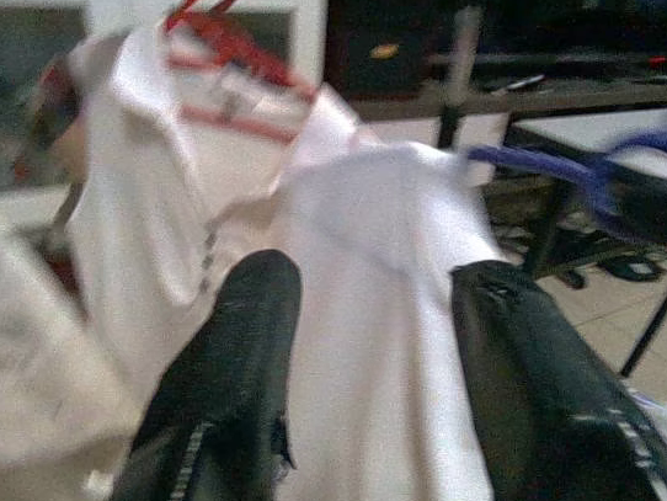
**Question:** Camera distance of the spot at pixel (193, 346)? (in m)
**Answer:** 0.074

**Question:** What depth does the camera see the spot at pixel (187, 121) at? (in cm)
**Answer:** 44.8

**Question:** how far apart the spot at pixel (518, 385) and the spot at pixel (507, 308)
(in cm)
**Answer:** 1.2

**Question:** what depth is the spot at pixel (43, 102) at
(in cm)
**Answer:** 49.7

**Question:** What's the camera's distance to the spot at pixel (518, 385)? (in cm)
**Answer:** 6.8

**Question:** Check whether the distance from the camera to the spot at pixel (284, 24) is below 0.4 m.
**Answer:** nope

